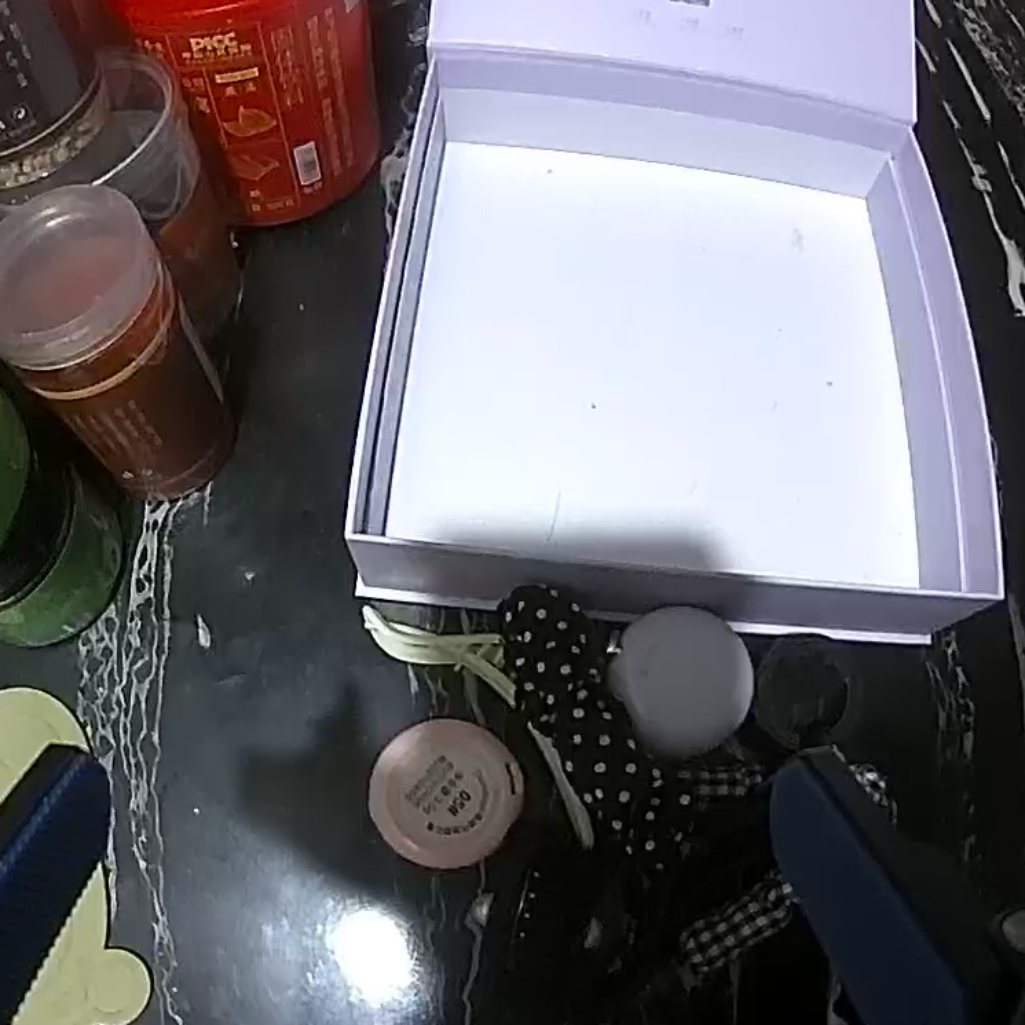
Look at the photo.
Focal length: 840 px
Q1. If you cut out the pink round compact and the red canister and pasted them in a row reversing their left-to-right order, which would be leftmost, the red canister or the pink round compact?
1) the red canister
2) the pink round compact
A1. 2)

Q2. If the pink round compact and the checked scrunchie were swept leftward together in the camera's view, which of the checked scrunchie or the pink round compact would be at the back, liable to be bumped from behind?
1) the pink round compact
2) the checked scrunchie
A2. 2)

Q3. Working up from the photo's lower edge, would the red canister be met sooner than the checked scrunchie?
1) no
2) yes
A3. 1)

